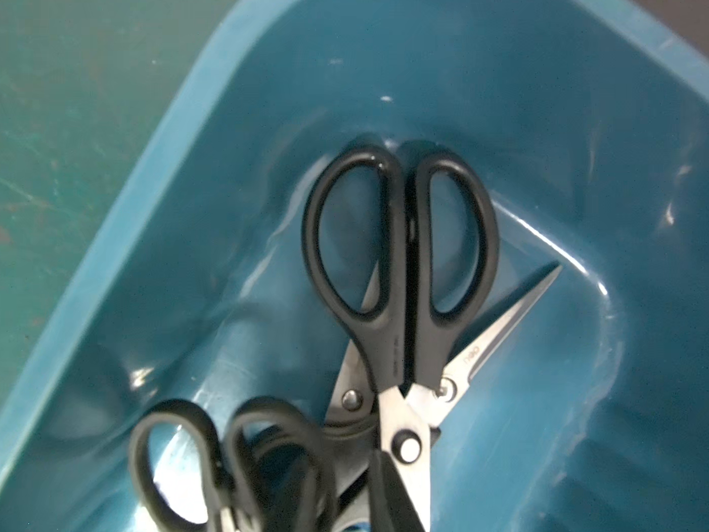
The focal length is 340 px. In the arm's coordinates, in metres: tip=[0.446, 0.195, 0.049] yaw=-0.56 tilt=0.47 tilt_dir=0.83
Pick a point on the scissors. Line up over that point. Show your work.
Scissors: pixel (238, 497)
Spot straight below the gripper: (331, 478)
Gap right in the picture ~ -0.025 m
Gap up in the picture ~ -0.002 m
Picture right, in the arm's axes = (cos(yaw), sin(yaw)) = (cos(-0.56), sin(-0.56)) = (0.847, -0.531)
Picture up, in the arm's axes = (-sin(yaw), cos(yaw)) = (0.531, 0.847)
Move = gap right * picture right + gap up * picture up = -0.025 * (0.847, -0.531) + (-0.002) * (0.531, 0.847) = (-0.022, 0.012) m
Target = tip + move = (0.446, 0.195) + (-0.022, 0.012) = (0.424, 0.207) m
Distance to move = sqrt((-0.022)**2 + 0.012**2) = 0.025 m
Lined up before moving (within 0.02 m)? 0.025 >= 0.02, so no
